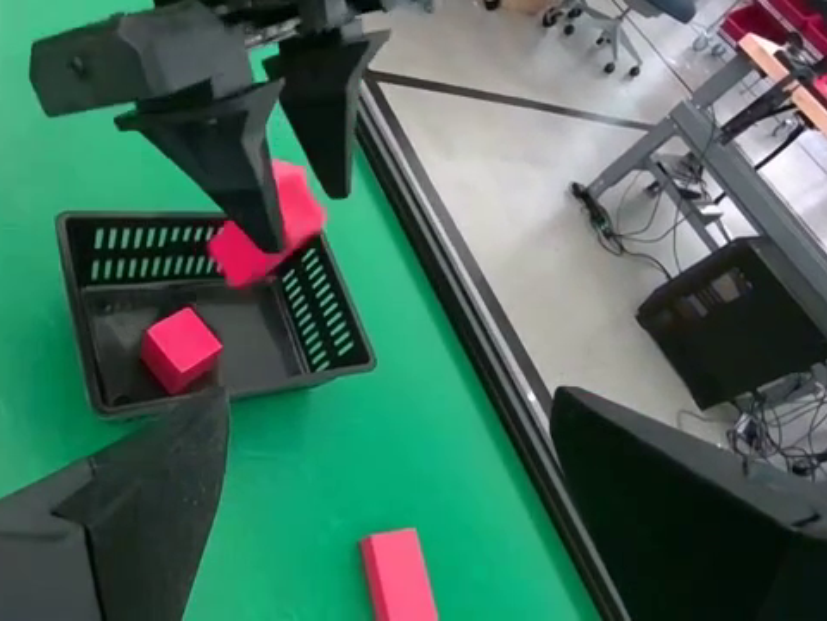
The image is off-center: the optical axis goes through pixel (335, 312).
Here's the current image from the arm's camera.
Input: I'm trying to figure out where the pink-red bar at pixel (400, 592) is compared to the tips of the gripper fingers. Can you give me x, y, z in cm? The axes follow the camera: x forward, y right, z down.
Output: [17.8, 2.2, 12.5]
